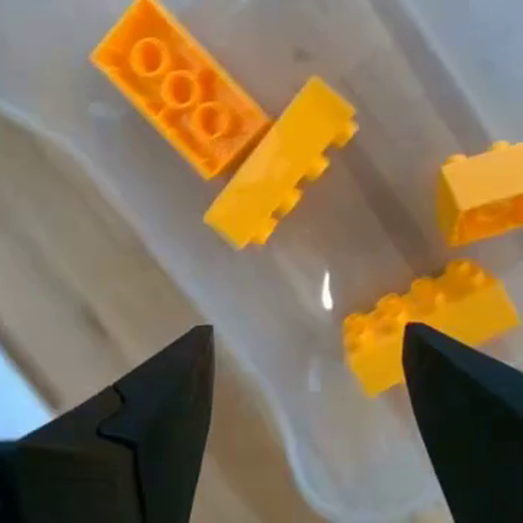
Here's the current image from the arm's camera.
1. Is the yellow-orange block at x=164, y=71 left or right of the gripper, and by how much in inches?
1.9 inches to the left
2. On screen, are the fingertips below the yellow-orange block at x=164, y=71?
yes
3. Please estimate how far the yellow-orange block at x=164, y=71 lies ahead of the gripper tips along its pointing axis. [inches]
3.6 inches
